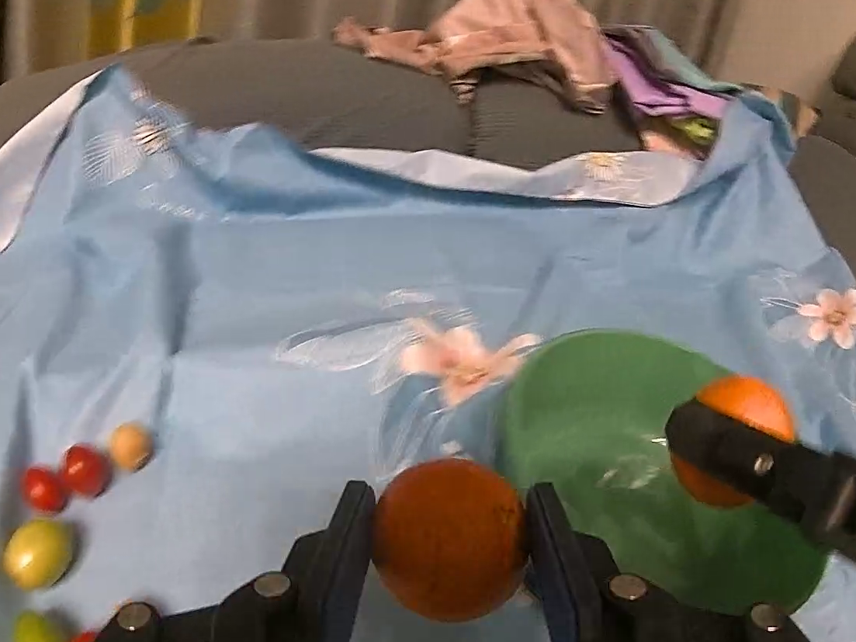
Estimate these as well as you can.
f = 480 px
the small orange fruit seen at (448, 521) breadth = 3.5 centimetres
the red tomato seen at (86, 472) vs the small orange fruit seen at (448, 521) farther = The red tomato
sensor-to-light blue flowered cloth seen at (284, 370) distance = 29.0 centimetres
